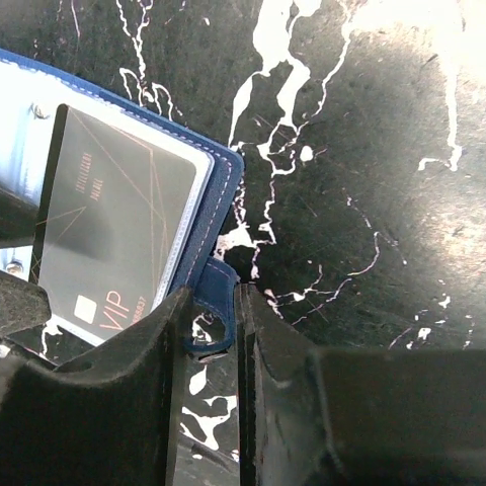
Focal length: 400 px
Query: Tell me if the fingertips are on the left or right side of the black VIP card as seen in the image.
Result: right
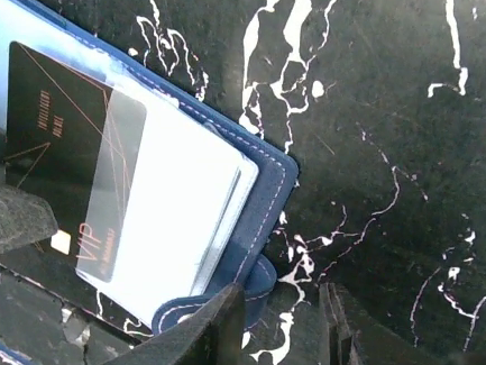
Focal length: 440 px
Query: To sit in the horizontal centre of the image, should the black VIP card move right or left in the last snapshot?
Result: right
